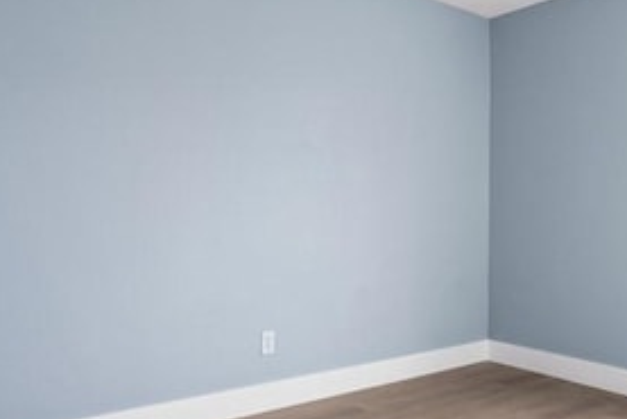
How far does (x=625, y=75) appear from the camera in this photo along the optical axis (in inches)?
133

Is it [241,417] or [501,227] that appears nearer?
[241,417]

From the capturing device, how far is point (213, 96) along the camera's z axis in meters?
3.22

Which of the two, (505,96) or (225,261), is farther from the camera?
(505,96)

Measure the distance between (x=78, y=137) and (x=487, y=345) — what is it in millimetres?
3140

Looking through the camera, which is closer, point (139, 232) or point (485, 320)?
point (139, 232)

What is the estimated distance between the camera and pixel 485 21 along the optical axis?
4381 millimetres

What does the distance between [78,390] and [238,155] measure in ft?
4.53

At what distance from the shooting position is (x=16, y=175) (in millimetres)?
2743

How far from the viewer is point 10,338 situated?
271cm

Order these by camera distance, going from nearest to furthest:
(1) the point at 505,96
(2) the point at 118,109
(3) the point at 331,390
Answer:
(2) the point at 118,109
(3) the point at 331,390
(1) the point at 505,96

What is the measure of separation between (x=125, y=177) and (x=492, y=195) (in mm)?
2670

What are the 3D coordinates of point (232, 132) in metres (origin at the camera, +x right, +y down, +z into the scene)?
(-0.41, -0.42, 3.27)

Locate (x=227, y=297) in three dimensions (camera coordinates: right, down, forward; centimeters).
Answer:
(-43, 48, 325)

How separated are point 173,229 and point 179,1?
1.17 m

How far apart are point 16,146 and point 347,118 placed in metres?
1.79

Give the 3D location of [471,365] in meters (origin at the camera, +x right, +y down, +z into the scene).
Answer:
(1.21, 1.17, 4.18)

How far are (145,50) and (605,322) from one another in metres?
3.11

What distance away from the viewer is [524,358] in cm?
401

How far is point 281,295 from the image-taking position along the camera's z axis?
3.42 metres

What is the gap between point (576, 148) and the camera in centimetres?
369

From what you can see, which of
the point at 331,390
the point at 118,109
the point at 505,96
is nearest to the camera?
the point at 118,109

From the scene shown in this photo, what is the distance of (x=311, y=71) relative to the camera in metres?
3.56
